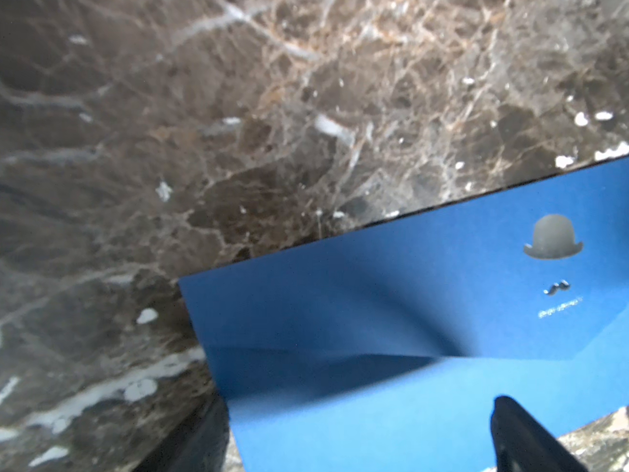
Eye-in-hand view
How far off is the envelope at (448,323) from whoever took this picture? 4.1in
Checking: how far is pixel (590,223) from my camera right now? 4.1in
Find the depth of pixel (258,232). 3.5in
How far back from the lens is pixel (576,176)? 3.9in
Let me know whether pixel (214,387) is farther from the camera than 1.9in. yep
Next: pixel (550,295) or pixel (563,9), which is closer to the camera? pixel (563,9)
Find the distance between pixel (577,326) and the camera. 4.5in
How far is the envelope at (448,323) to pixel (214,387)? 2.9in
